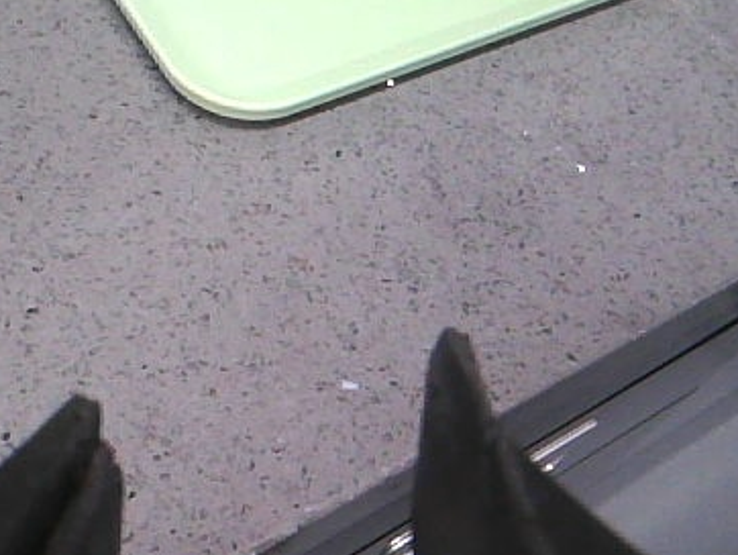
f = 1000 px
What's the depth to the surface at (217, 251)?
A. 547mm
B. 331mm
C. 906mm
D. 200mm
B.
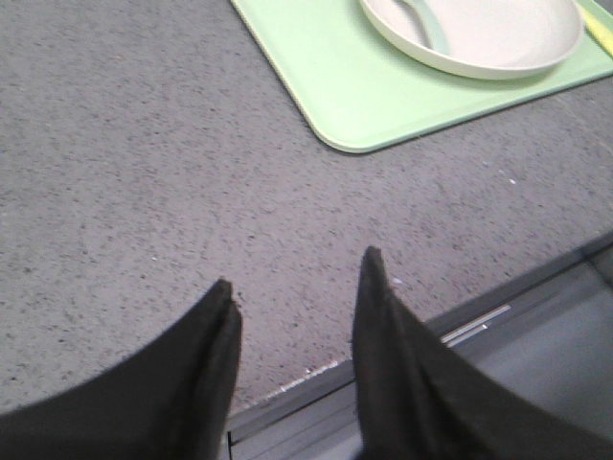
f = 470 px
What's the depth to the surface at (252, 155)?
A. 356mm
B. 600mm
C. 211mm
A.
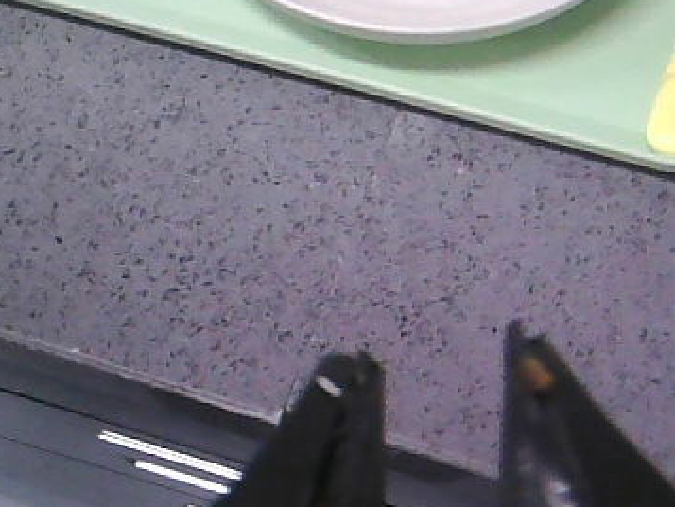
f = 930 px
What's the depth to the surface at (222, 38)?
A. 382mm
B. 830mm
A.
